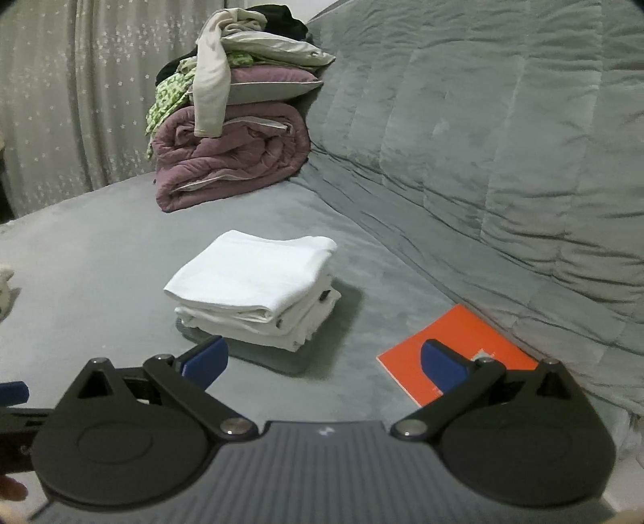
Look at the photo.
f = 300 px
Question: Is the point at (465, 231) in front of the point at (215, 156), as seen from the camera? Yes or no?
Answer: Yes.

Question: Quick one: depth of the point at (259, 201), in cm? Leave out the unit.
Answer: 81.5

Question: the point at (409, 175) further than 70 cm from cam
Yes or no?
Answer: No.

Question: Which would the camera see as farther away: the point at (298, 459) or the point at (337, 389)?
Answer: point at (337, 389)

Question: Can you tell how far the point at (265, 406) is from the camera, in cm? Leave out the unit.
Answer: 30.5

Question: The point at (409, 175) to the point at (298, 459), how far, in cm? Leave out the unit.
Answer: 56.4

